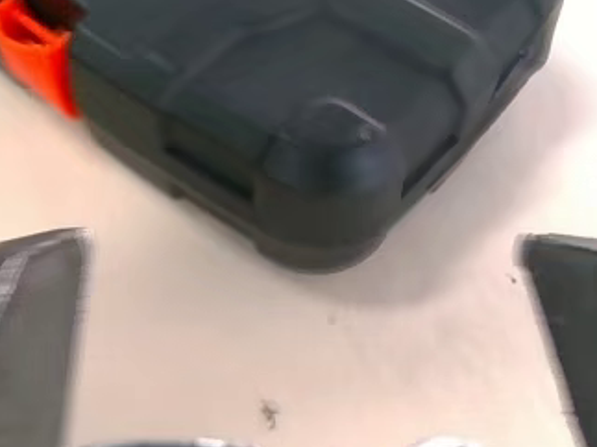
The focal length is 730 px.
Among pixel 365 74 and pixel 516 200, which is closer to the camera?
pixel 365 74

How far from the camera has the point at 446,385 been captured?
22.5cm

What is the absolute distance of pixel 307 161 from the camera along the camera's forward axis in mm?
192

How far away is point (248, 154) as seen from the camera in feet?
0.638

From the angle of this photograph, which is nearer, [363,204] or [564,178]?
[363,204]

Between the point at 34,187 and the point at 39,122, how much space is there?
0.98 inches

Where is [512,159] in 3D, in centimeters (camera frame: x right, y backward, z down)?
(7.5, -25.9, -2.2)

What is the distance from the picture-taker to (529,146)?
0.261 meters

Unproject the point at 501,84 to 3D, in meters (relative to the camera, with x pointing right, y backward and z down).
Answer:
(0.062, -0.226, -0.042)

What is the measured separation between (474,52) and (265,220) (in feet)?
0.249

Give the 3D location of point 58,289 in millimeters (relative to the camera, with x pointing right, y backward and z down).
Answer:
(-29, -86, 8)

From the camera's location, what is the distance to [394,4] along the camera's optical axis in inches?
8.52

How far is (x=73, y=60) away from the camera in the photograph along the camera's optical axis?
208 millimetres

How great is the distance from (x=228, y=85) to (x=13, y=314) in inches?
5.47

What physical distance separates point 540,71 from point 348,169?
12.0cm

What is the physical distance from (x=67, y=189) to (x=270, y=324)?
0.265ft

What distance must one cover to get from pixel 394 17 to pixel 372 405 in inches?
4.53

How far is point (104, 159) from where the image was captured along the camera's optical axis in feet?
0.806

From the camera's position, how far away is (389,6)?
216mm

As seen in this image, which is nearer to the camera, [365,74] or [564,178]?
[365,74]

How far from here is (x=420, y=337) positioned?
0.231 meters
